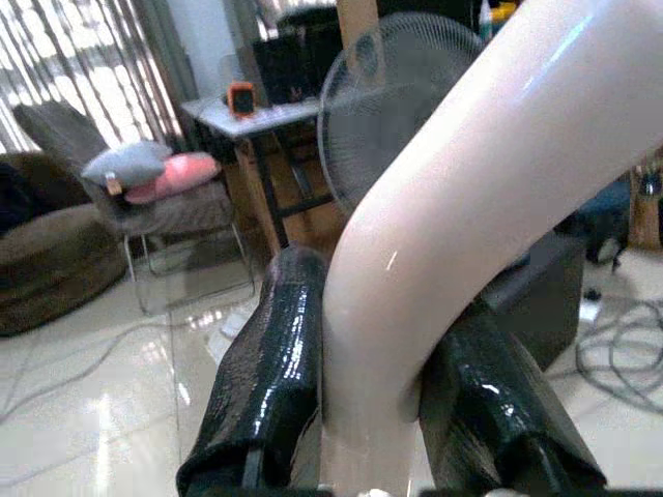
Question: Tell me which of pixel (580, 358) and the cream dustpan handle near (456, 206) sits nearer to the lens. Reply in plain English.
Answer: Going with the cream dustpan handle near (456, 206).

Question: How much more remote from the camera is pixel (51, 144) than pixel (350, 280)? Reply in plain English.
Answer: It's 118.9cm farther away.

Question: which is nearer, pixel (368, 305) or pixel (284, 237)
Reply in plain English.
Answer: Pixel (368, 305) is closest.

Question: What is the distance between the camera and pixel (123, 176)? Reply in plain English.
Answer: The depth is 131.1cm.

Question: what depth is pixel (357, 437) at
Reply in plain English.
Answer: Approximately 7.7cm.

